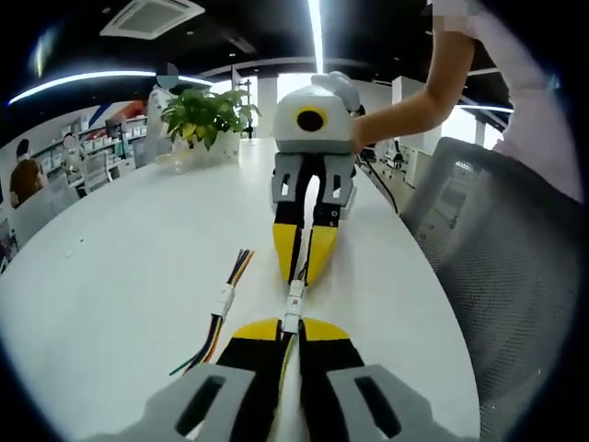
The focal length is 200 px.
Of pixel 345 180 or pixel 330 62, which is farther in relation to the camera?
pixel 330 62

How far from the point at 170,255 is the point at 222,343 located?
143mm

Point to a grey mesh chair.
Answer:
[497,249]

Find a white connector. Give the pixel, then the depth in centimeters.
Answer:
(223, 298), 15.4 centimeters

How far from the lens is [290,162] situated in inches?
7.48

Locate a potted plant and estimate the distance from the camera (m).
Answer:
(207, 115), 0.550 m

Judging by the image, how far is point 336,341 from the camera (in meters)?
0.077

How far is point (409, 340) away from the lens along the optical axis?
117mm

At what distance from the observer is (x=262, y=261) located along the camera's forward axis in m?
0.207

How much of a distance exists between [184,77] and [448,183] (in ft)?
21.683

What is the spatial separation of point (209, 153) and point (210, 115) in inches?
5.60

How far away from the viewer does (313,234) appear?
0.156 meters

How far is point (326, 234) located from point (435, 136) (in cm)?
506.1

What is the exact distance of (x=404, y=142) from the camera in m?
3.928

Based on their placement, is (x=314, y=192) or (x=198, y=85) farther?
(x=198, y=85)

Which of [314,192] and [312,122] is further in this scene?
[314,192]

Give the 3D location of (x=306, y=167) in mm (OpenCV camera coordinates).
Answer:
(12, -62, 194)

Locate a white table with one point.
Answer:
(120,276)

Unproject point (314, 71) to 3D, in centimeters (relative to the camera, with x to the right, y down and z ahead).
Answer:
(58.4, -445.8, 420.0)

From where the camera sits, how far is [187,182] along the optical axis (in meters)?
0.478

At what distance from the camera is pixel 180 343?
0.114 meters
